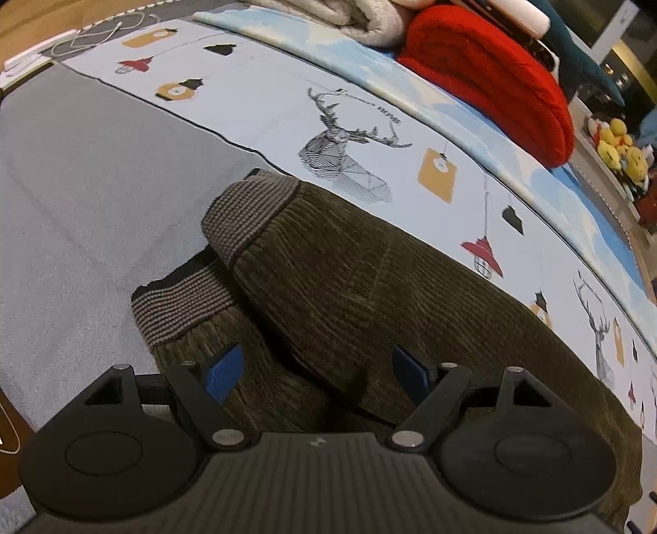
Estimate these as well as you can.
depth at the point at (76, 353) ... 0.167m.
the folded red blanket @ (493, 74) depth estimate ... 0.557m.
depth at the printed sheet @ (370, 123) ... 0.435m.
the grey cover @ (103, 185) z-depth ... 0.237m.
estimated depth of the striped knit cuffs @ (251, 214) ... 0.200m.
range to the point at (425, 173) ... 0.417m.
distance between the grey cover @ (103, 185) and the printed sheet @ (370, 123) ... 0.382m.
